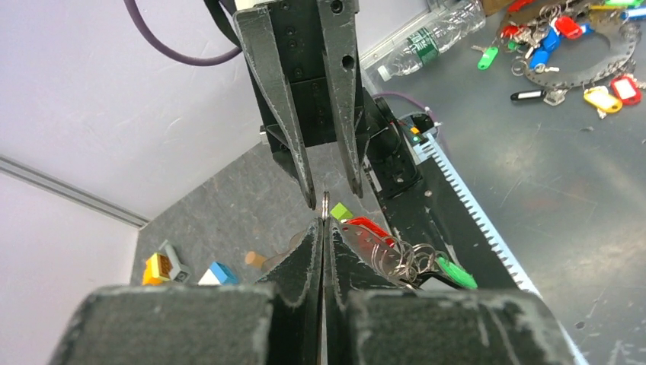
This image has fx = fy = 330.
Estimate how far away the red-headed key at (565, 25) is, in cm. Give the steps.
Actual span ≈ 4.3 cm
Endpoints: (557, 19), (579, 36)
Span in the image = √((579 - 557)² + (36 - 19)²) = 28 px
Distance from the camera = focal length × actual span / span in the image = 330 × 4.3 / 28 = 50.7 cm
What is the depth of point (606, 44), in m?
0.482
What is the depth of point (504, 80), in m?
0.548
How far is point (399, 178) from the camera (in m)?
0.554
